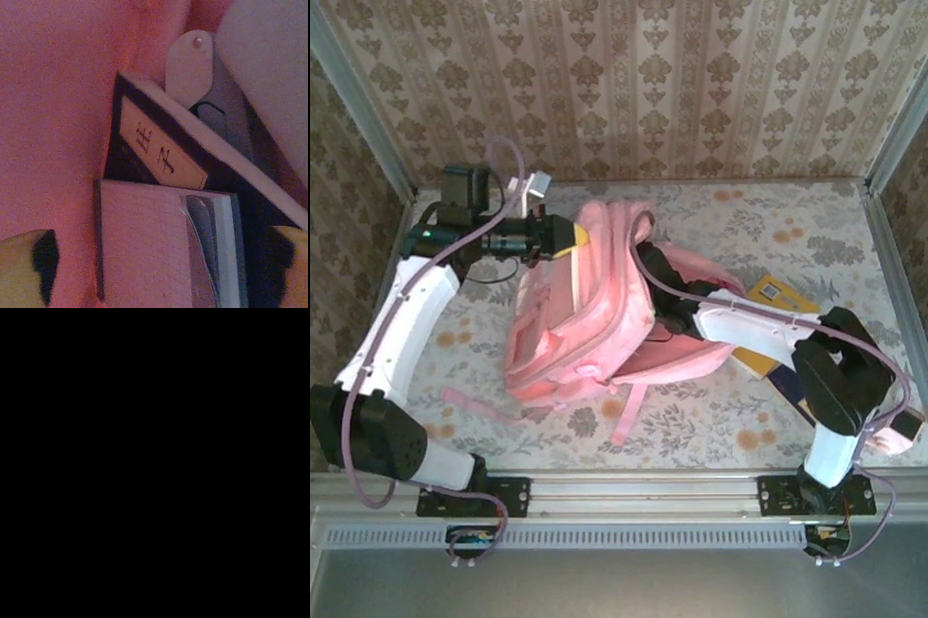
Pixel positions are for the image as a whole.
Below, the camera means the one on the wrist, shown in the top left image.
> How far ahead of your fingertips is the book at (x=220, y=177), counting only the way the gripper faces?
~2.2 cm
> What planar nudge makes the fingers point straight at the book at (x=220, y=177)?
2.4 cm to the right, 1.0 cm up
